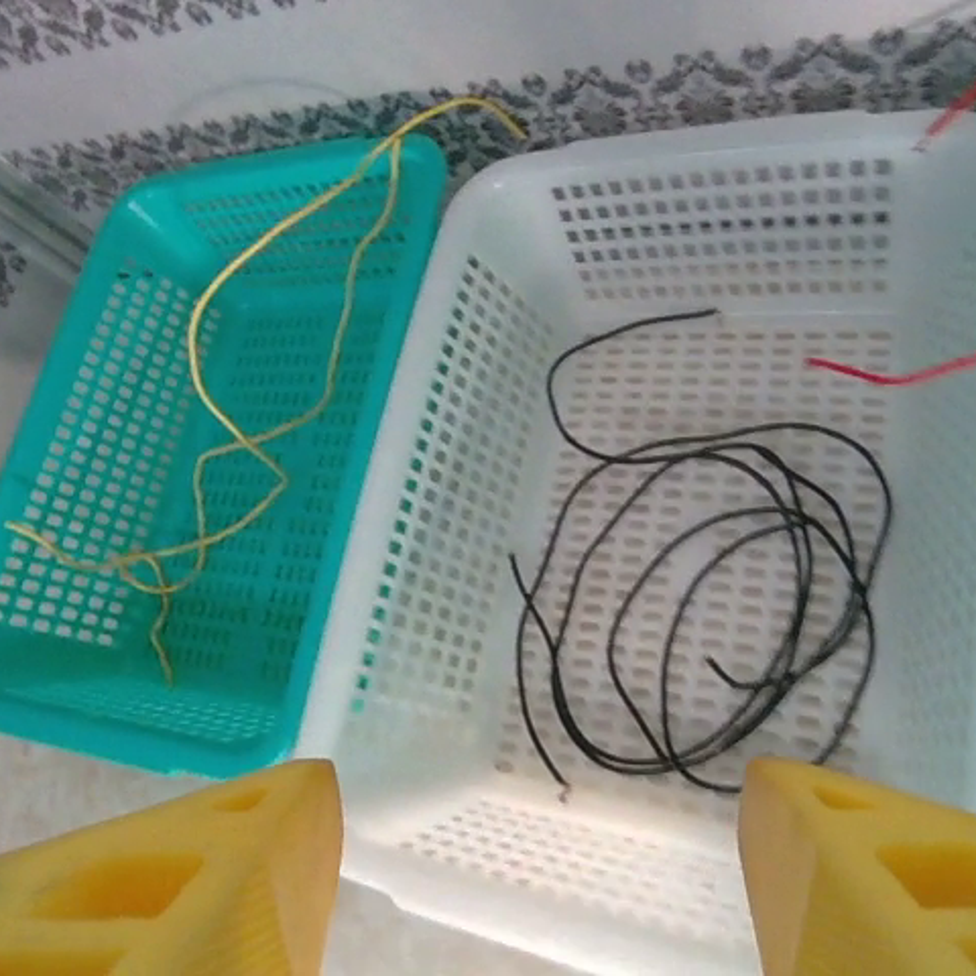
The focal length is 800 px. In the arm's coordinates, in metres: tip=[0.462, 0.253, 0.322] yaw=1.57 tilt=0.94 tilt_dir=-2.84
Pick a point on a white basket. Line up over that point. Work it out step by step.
White basket: at (848, 245)
Spot straight below the gripper: (794, 839)
Offset right in the image ≈ 0.066 m
Offset up in the image ≈ 0.267 m
Image right, in the arm's axes = (cos(yaw), sin(yaw)) = (cos(1.57), sin(1.57)) = (0.001, 1.000)
Image up, in the arm's axes = (-sin(yaw), cos(yaw)) = (-1.000, 0.001)
Move = offset right * image right + offset up * image up = 0.066 * (0.001, 1.000) + 0.267 * (-1.000, 0.001) = (-0.267, 0.066) m
Goal = tip + move = (0.462, 0.253) + (-0.267, 0.066) = (0.195, 0.319) m
Distance to move = sqrt((-0.267)^2 + 0.066^2) = 0.275 m
Lined up to begin with (within 0.02 m)? 0.275 >= 0.02, so no
